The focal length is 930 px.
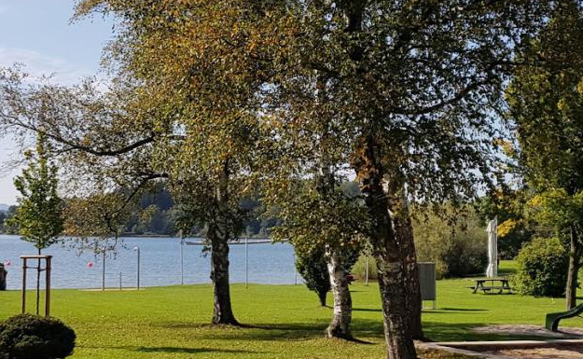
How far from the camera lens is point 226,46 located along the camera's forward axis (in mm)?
14417

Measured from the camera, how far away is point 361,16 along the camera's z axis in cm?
1496

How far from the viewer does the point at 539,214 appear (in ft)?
98.7

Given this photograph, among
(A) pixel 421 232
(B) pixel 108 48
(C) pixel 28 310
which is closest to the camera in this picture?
(B) pixel 108 48

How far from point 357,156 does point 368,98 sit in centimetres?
137

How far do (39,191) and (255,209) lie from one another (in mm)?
6899

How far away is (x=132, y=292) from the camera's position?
42.0 meters

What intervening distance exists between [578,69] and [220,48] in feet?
19.9

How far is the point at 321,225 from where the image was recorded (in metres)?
15.0

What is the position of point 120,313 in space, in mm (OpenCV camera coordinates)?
(-5532, 4353, 29905)

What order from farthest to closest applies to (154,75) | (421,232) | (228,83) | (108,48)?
1. (421,232)
2. (108,48)
3. (154,75)
4. (228,83)

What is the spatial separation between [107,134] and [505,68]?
499 inches

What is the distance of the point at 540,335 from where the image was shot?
22.7m

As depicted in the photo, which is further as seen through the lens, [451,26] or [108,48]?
[108,48]

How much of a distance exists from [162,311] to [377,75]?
61.8 ft

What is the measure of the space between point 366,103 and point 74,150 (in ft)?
44.2

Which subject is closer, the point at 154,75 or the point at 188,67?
the point at 188,67

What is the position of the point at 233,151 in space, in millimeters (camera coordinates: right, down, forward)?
(-942, -451, 15149)

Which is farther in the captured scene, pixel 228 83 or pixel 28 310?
pixel 28 310

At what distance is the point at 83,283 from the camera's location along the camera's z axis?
58427 millimetres

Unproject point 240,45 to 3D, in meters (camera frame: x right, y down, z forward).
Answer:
(-0.80, -2.08, 14.57)

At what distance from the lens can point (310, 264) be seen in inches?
1152

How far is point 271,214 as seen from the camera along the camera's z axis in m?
16.4
